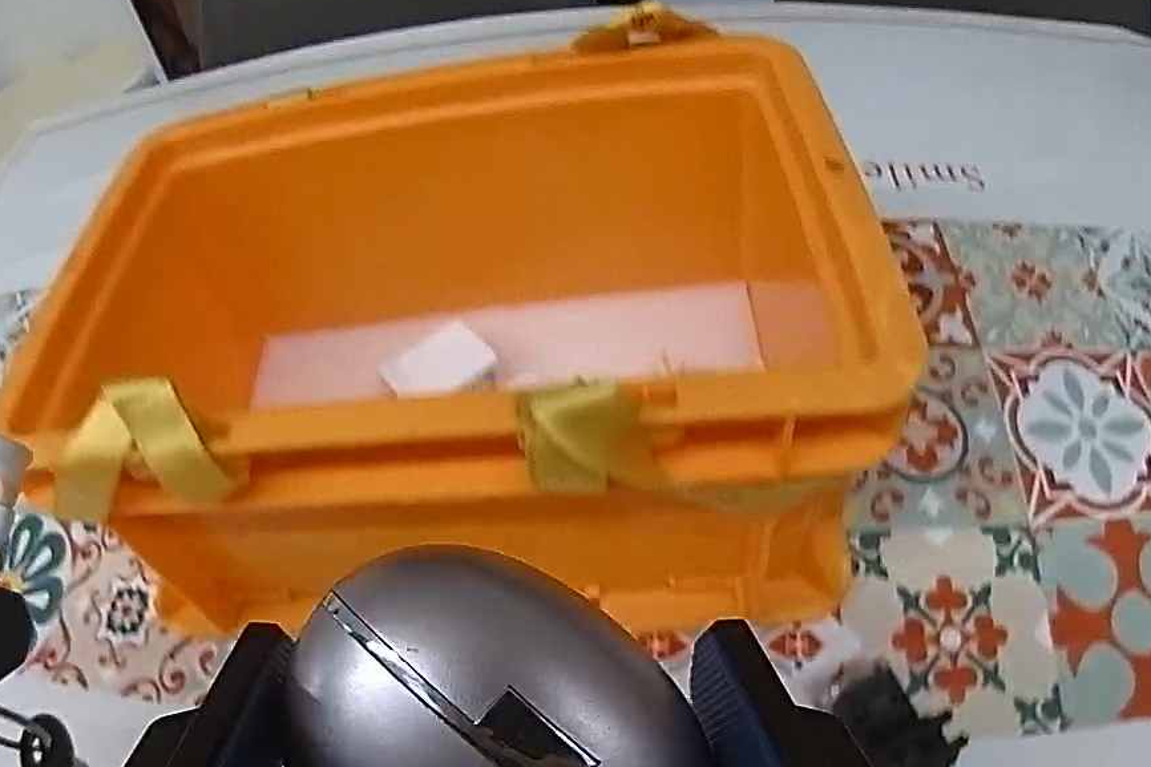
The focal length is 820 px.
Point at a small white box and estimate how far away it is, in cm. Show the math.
Location: (439, 358)
Opposite edges: (380, 373), (492, 348)
Apparent span = sqrt((492 - 380)**2 + (373 - 348)**2) = 115 px
Actual span ~ 5.2 cm
Depth = focal length * actual span / apparent span = 820 * 5.2 / 115 = 37.1 cm
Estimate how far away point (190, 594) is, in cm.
30.5
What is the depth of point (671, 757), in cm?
9.6
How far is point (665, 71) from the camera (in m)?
0.305
